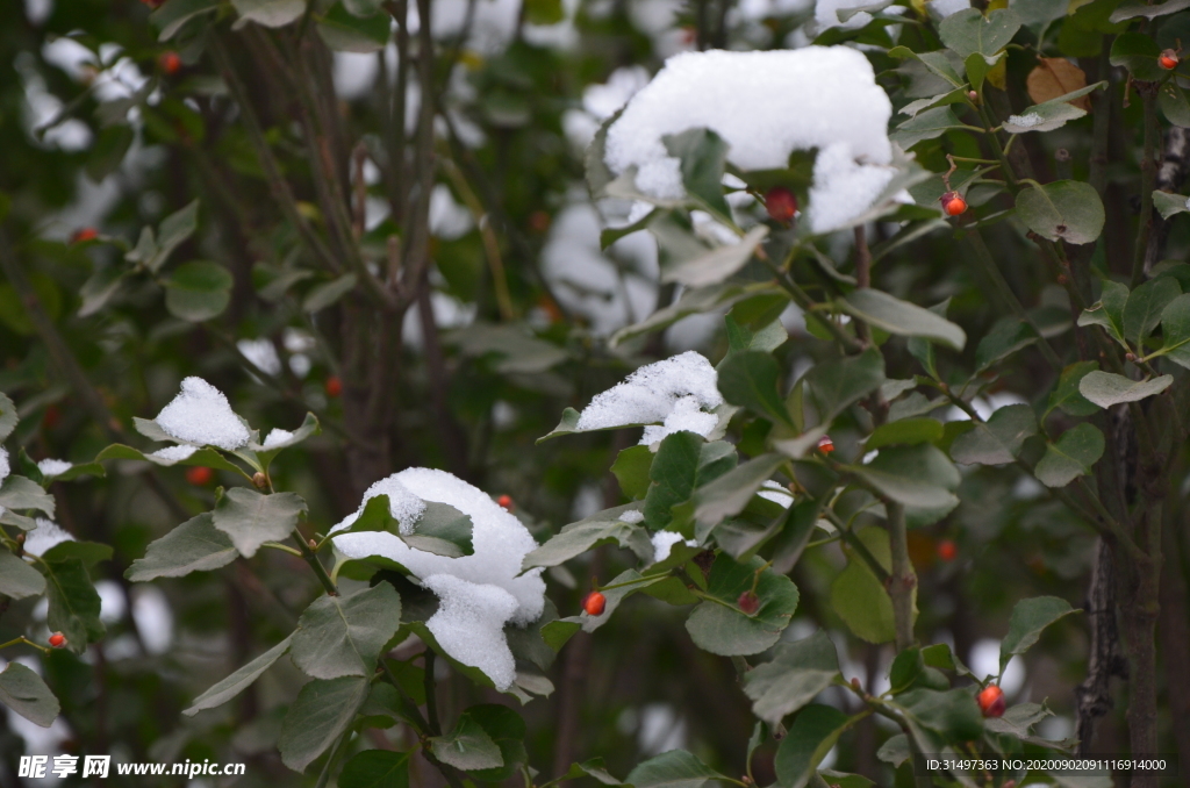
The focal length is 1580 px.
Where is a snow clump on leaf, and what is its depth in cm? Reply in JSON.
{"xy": [766, 123], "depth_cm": 50.7}
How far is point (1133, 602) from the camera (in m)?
0.68
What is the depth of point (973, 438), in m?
0.64
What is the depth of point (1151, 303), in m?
0.61
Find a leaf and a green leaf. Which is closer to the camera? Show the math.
Leaf: pixel (901, 316), depth ≈ 46.7 cm
Green leaf: pixel (592, 538), depth ≈ 54.5 cm
Comparison: 46.7 < 54.5
Closer to the camera: leaf
